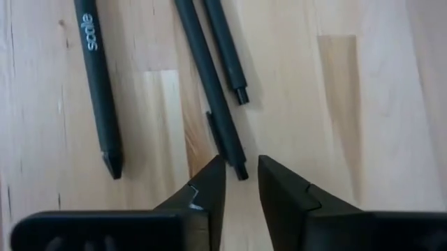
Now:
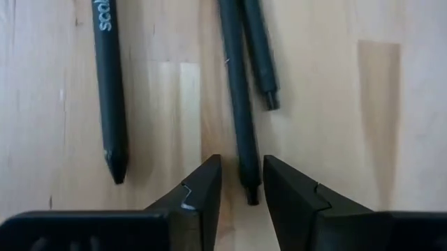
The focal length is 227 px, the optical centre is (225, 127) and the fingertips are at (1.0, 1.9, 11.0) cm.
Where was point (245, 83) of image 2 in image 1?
[218, 83]
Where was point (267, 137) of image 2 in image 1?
[243, 128]
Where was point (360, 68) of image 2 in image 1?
[321, 61]
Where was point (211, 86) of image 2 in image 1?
[189, 88]
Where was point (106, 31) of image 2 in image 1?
[94, 51]
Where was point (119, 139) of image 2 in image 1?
[114, 140]
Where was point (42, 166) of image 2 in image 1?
[48, 168]
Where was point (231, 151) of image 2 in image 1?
[212, 144]
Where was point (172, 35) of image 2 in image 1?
[151, 47]
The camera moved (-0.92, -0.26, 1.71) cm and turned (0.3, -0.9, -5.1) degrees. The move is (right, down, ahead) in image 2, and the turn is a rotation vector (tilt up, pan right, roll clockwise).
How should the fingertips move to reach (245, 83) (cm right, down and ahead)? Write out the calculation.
In image 1: (218, 83)
Lens distortion: small
Without the rotation = (218, 83) rotated by (-0.3, 0.9, 5.1) degrees = (225, 84)
Parallax in x = 225 - 245 = -20 px
Pixels from centre = 225 - 225 = 0 px
Depth = (focal length * move right - pixels from centre * move ahead) / parallax = (227 * (-0.92) - 0 * 1.71) / (-20) = (-208.84 - 0) / (-20) = -208.84 / (-20) = 10.4 cm
Right of the camera = (x - centre x) * depth / focal length = (245 - 225) * 10.4 / 227 = 0.9 cm
Down from the camera = (y - centre y) * depth / focal length = (83 - 127) * 10.4 / 227 = -2.0 cm
Offset = (right, down, depth) - fingertips = (0.9, -2.0, 10.4) - (1.0, 1.9, 11.0) = (-0.1, -3.9, -0.6) cm
Between the fingers? no
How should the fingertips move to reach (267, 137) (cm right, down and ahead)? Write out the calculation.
In image 1: (243, 128)
Lens distortion: small
Without the rotation = (243, 128) rotated by (-0.3, 0.9, 5.1) degrees = (246, 131)
Parallax in x = 246 - 267 = -21 px
Pixels from centre = 246 - 225 = 21 px
Depth = (focal length * move right - pixels from centre * move ahead) / parallax = (227 * (-0.92) - 21 * 1.71) / (-21) = (-208.84 - 35.91) / (-21) = -244.75 / (-21) = 11.7 cm
Right of the camera = (x - centre x) * depth / focal length = (267 - 225) * 11.7 / 227 = 2.2 cm
Down from the camera = (y - centre y) * depth / focal length = (137 - 127) * 11.7 / 227 = 0.5 cm
Offset = (right, down, depth) - fingertips = (2.2, 0.5, 11.7) - (1.0, 1.9, 11.0) = (1.2, -1.4, 0.7) cm
Between the fingers? maybe
